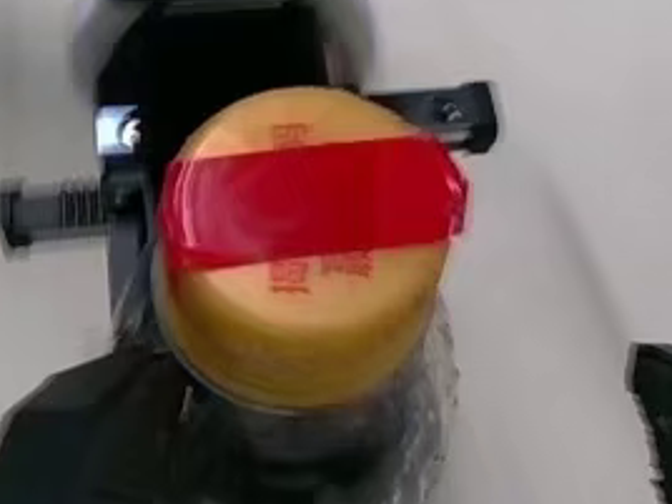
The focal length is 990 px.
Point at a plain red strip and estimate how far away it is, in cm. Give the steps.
Position in the image: (349, 196)
Endpoints: (162, 218), (466, 183)
Size in pixels = sqrt((466 - 162)**2 + (218 - 183)**2) = 306 px
Physical size ~ 3.1 cm
Depth = focal length * physical size / size in pixels = 990 * 3.1 / 306 = 10.0 cm
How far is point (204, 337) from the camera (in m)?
0.10
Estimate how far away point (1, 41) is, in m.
0.35
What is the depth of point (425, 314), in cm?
10.1
